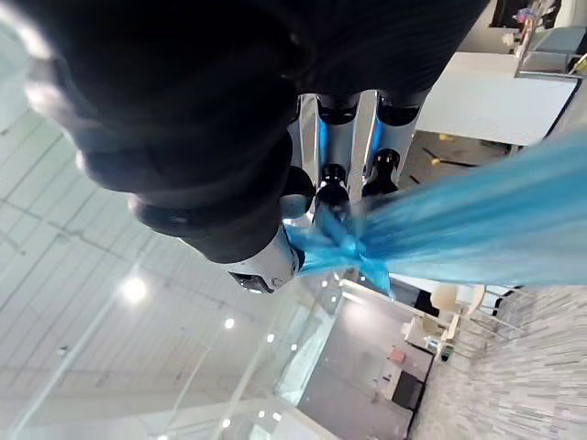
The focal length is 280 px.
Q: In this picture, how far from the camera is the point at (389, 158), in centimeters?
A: 11.5 cm
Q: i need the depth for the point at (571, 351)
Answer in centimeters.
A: 156.8 cm
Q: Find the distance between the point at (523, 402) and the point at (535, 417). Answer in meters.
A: 0.223 m
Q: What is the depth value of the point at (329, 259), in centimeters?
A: 12.8 cm
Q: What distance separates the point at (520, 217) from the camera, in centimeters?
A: 8.9 cm
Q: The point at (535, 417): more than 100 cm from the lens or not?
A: yes
